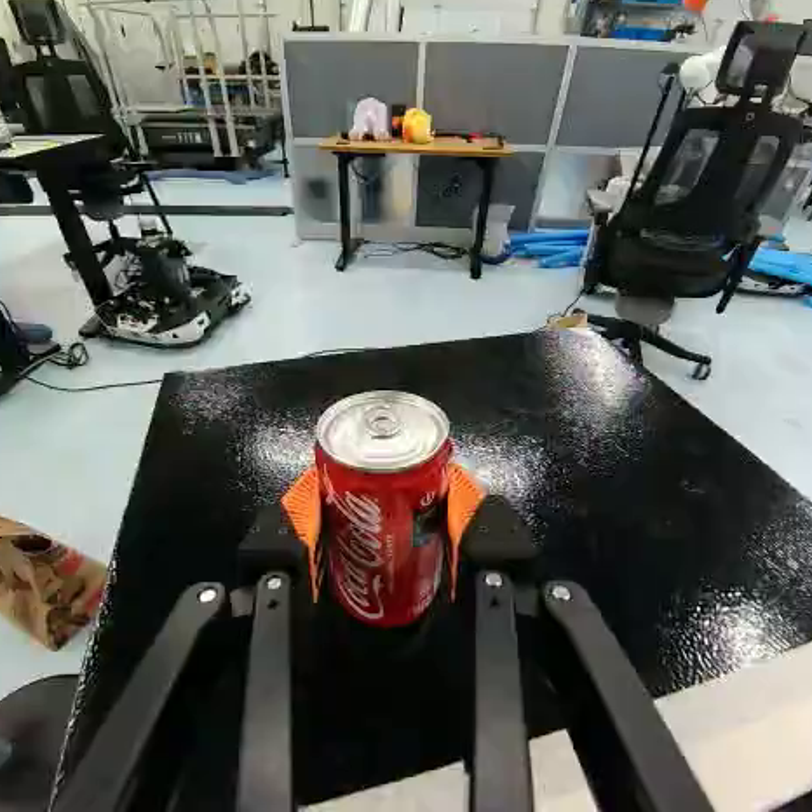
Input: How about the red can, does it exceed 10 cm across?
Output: No
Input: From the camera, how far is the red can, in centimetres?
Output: 15.9 cm
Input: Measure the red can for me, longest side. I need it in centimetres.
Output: 11.2 cm
